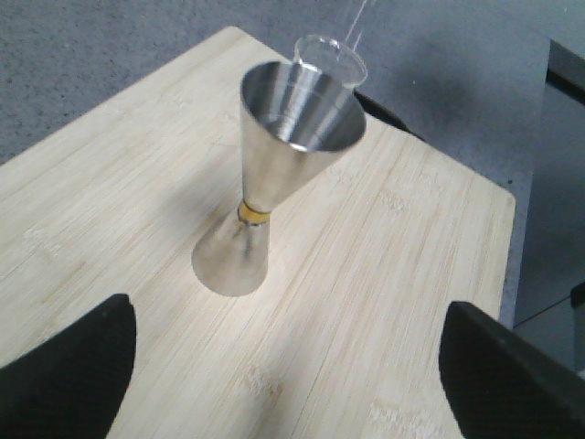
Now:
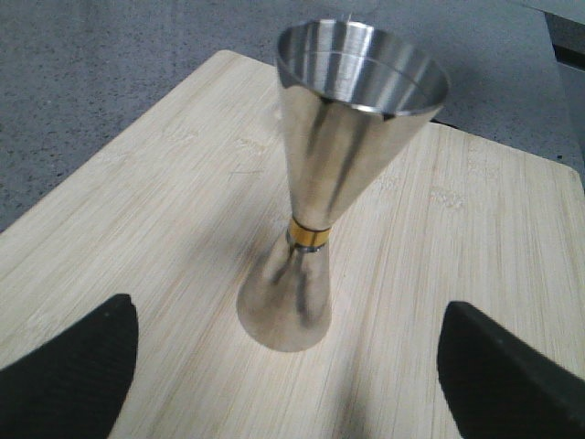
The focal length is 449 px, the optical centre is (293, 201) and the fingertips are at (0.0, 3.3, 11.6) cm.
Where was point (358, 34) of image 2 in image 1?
[310, 75]
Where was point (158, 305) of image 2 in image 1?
[130, 240]
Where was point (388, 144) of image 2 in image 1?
[311, 168]
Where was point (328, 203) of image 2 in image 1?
[269, 196]
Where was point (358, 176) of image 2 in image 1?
[290, 184]
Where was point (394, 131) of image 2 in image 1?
[315, 161]
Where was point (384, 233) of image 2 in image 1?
[329, 219]
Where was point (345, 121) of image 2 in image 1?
[279, 148]
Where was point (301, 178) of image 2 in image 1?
[250, 175]
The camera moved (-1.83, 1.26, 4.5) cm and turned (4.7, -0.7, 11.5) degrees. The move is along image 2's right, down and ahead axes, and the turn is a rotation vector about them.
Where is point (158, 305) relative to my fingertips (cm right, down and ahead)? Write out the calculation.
Match in image 1: (130, 240)
Lens distortion: small
With the camera's turn undone = (130, 240) rotated by (-4.7, 0.7, -11.5) degrees = (149, 309)
Parallax in x = 149 - 158 = -9 px, too small to triangulate
Depth ≈ 18.5 cm
Right of the camera = (x - centre x) × depth / focal length = (158 - 293) × 18.5 / 449 = -5.6 cm
Down from the camera = (y - centre y) × depth / focal length = (305 - 201) × 18.5 / 449 = 4.3 cm
From the fingertips = (right, down, depth) - fingertips = (-5.6, 4.3, 18.5) - (0.0, 3.3, 11.6) = (-5.6, 1.0, 6.9) cm
Would closing now pinch that exact spot? no
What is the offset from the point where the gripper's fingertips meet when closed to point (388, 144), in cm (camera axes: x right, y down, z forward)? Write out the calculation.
Match in image 1: (311, 168)
Lens distortion: small
With the camera's turn undone = (311, 168) rotated by (-4.7, 0.7, -11.5) degrees = (313, 201)
Parallax in x = 313 - 388 = -75 px
Pixels from centre = 313 - 293 = 20 px
Depth = (focal length × move right - pixels from centre × move ahead) / parallax = (449 × (-1.83) - 20 × 4.5) / (-75) = (-821.67 - 90) / (-75) = -911.67 / (-75) = 12.2 cm
Right of the camera = (x - centre x) × depth / focal length = (388 - 293) × 12.2 / 449 = 2.6 cm
Down from the camera = (y - centre y) × depth / focal length = (144 - 201) × 12.2 / 449 = -1.5 cm
From the fingertips = (right, down, depth) - fingertips = (2.6, -1.5, 12.2) - (0.0, 3.3, 11.6) = (2.6, -4.8, 0.6) cm
Would closing now pinch that exact spot? no
